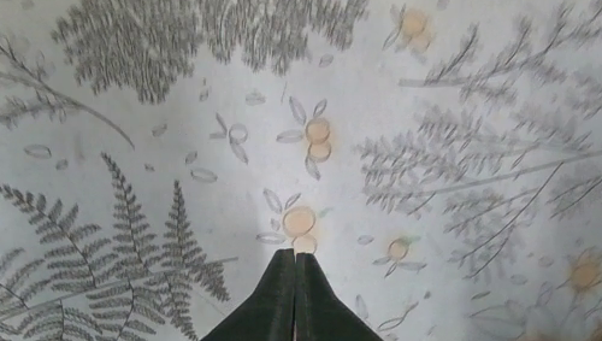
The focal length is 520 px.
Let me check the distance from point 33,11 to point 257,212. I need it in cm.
11 centimeters
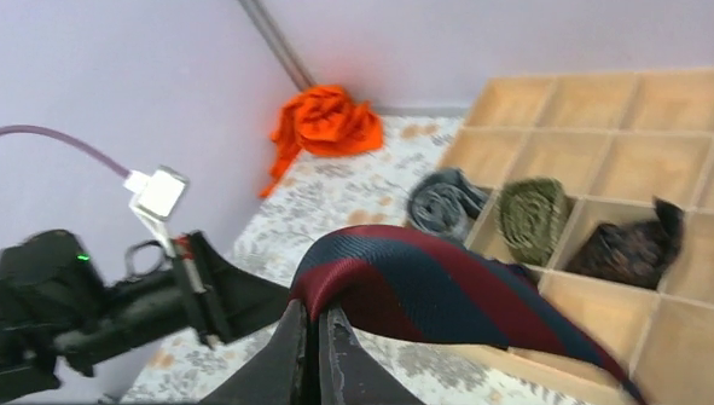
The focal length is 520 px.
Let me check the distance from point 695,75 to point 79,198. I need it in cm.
90 centimeters
